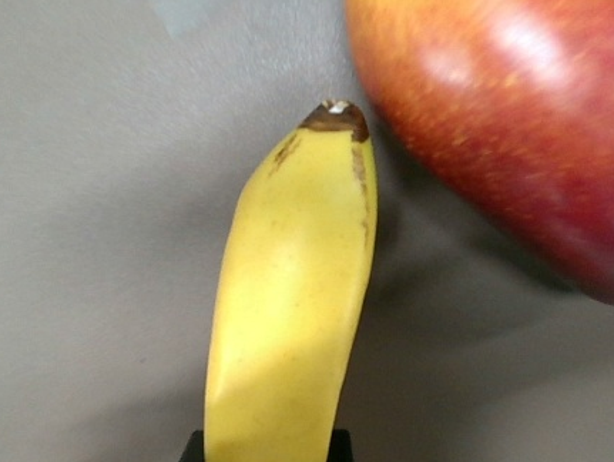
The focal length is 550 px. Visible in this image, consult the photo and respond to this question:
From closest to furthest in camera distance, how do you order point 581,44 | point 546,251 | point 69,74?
point 581,44, point 546,251, point 69,74

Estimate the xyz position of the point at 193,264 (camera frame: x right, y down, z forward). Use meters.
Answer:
(-0.035, 0.010, 0.169)

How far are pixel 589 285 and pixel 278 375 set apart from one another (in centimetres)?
7.7

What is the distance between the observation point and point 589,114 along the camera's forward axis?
4.17 inches

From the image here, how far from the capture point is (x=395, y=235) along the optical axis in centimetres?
16.6

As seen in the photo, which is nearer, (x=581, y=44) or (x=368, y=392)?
(x=581, y=44)

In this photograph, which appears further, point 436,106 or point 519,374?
point 519,374

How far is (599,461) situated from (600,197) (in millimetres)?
114

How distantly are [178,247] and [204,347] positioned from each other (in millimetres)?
33

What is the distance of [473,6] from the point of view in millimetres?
109

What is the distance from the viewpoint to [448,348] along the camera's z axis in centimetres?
17.3

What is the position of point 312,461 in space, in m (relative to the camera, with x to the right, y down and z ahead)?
(0.001, 0.055, 0.129)

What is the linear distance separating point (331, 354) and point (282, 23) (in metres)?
0.092

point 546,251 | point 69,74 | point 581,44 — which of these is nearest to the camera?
point 581,44

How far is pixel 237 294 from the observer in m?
0.126

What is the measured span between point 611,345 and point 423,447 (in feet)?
0.222

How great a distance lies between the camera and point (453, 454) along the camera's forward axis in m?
0.181

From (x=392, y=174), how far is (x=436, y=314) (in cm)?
4.6

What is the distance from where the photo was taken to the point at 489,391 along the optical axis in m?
0.175

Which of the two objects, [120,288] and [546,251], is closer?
[546,251]

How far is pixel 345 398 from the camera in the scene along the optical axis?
0.582ft

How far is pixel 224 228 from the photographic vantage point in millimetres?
167

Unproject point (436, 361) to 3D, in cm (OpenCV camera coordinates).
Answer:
(4.1, 4.2, 17.4)
